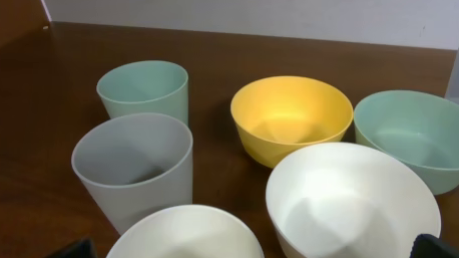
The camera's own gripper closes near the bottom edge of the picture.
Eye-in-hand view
1. Is the gripper to the left of the white cup @ (x=131, y=161) in the image? Write 1 for yes and 0 for no.
0
2. The white cup @ (x=131, y=161) — how far ahead of the fingertips along the approach axis? Use a full sentence.
In the gripper's forward direction, the gap from the tips to the white cup @ (x=131, y=161) measures 6.1 inches.
